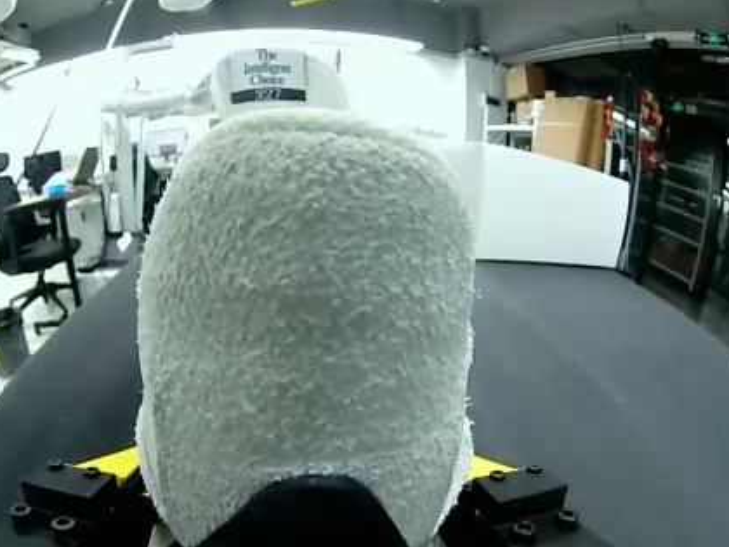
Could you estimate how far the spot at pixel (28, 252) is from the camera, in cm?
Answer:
148.9 cm
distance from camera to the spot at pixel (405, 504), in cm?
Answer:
6.0 cm
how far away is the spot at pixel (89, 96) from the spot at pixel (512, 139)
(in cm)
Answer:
557.7 cm
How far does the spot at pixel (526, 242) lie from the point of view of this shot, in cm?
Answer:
45.3 cm
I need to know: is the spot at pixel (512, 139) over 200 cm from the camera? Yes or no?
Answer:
Yes
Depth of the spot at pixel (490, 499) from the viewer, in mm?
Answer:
68 mm
